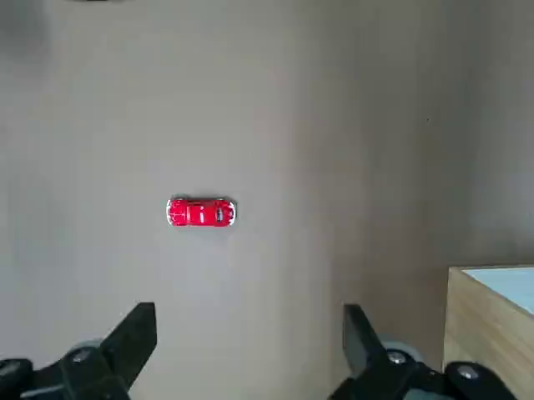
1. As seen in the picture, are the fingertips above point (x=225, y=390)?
yes
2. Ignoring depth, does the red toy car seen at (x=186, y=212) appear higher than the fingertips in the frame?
yes
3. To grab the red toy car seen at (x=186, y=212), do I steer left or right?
left
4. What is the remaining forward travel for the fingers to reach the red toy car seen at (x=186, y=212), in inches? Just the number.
15.2
